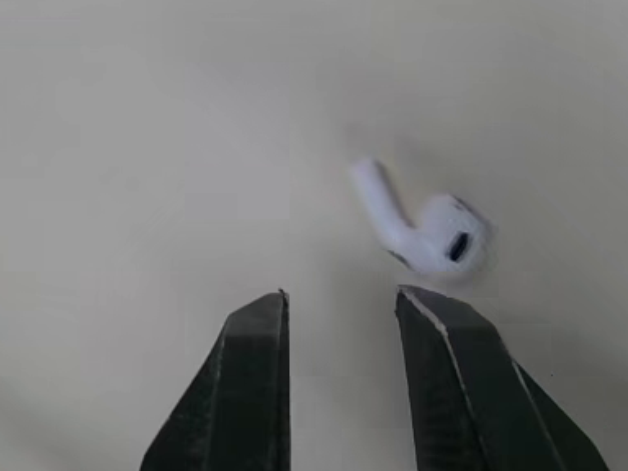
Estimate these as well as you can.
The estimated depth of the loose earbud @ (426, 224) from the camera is 121 millimetres.
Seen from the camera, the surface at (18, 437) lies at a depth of 144 millimetres.
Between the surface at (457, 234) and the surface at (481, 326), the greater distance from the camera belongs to the surface at (457, 234).
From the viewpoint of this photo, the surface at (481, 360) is 72 millimetres away.
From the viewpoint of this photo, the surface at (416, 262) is 120 millimetres away.
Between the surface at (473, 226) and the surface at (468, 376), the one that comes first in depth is the surface at (468, 376).
